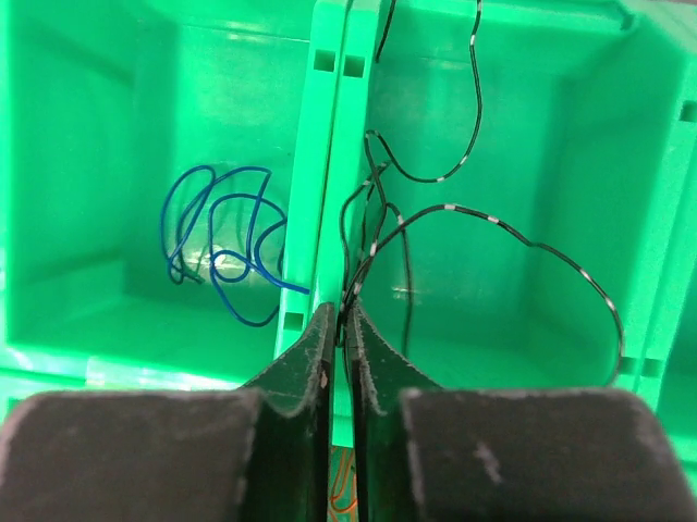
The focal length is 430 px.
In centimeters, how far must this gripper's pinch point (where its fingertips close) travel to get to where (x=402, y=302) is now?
8.3

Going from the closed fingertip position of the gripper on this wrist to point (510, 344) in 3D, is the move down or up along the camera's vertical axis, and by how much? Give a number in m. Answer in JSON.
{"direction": "down", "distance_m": 0.025}

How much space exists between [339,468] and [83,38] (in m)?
0.23

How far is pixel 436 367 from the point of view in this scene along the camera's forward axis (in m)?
0.20

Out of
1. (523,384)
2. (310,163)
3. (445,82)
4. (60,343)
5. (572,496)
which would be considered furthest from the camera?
(445,82)

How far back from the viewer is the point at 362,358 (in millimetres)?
94

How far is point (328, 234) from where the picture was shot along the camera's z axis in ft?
0.48

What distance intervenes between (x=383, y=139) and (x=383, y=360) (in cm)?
14.6

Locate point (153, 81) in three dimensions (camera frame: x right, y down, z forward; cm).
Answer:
(-9.7, -9.1, 21.2)

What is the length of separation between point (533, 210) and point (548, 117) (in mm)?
46

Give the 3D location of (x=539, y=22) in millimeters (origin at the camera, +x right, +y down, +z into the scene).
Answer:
(77, -96, 168)

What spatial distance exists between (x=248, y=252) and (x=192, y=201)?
3.9 cm

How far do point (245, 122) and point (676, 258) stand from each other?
19.3cm

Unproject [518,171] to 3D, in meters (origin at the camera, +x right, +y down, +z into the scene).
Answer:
(0.087, -0.046, 0.215)

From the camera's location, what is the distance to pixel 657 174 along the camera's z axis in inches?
5.59

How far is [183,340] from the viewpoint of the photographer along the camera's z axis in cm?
18.3

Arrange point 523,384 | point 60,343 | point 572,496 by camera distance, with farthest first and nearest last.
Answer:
1. point 523,384
2. point 60,343
3. point 572,496

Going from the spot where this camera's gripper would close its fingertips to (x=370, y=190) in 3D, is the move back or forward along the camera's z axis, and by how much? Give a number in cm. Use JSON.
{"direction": "forward", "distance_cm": 6.2}

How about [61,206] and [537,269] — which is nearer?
[61,206]

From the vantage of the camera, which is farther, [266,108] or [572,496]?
[266,108]

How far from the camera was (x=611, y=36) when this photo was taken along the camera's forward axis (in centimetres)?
16.8

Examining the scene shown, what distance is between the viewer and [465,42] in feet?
0.62

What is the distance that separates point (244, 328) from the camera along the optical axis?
20.7 cm

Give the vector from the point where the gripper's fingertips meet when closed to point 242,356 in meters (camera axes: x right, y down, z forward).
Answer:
(-0.041, 0.021, 0.028)

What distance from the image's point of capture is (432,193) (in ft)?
0.71

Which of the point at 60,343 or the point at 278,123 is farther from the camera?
the point at 278,123

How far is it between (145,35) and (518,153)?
0.19 meters
